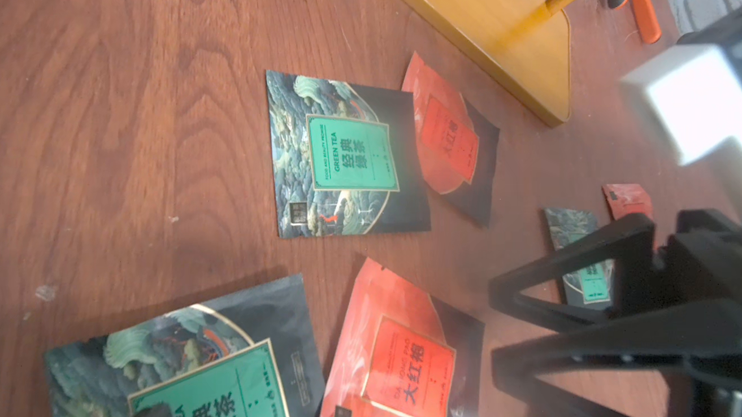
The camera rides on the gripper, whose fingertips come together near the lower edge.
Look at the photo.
In this wrist-cam shot, is the green-fronted square sachet @ <226, 401> on the left or the right side of the fingers?

left

Given the gripper's current pointing direction, how far ahead of the fingertips is the green-fronted square sachet @ <226, 401> (cm)? Number only.

3.3

